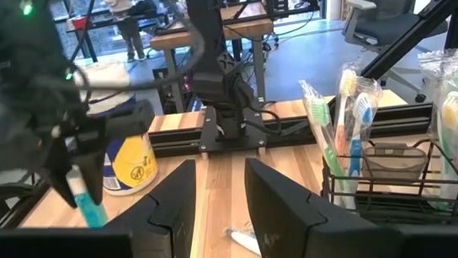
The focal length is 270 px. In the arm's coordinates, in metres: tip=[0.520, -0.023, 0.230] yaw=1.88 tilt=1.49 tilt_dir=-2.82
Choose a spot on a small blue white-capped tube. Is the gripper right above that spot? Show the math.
Small blue white-capped tube: pixel (93, 212)
Going straight down, the gripper lands: below the picture
Gap right in the picture ≈ -0.147 m
Gap up in the picture ≈ 0.129 m
Picture right, in the arm's axes = (cos(yaw), sin(yaw)) = (cos(1.88), sin(1.88)) = (-0.304, 0.953)
Picture up, in the arm's axes = (-sin(yaw), cos(yaw)) = (-0.953, -0.304)
Move = gap right × picture right + gap up × picture up = -0.147 × (-0.304, 0.953) + 0.129 × (-0.953, -0.304) = (-0.078, -0.179) m
Target = tip + move = (0.520, -0.023) + (-0.078, -0.179) = (0.442, -0.202) m
Length of the move = √((-0.078)² + (-0.179)²) = 0.195 m
Lined up (within 0.02 m)? 0.195 ≥ 0.02, so no
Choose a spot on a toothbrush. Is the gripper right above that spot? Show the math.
Toothbrush: pixel (363, 114)
Going straight down, the gripper lands: below the picture
Gap right in the picture ≈ 0.133 m
Gap up in the picture ≈ 0.138 m
Picture right, in the arm's axes = (cos(yaw), sin(yaw)) = (cos(1.88), sin(1.88)) = (-0.304, 0.953)
Picture up, in the arm's axes = (-sin(yaw), cos(yaw)) = (-0.953, -0.304)
Move = gap right × picture right + gap up × picture up = 0.133 × (-0.304, 0.953) + 0.138 × (-0.953, -0.304) = (-0.172, 0.085) m
Target = tip + move = (0.520, -0.023) + (-0.172, 0.085) = (0.348, 0.062) m
Length of the move = √((-0.172)² + 0.085²) = 0.192 m
Lined up (within 0.02 m)? 0.192 ≥ 0.02, so no
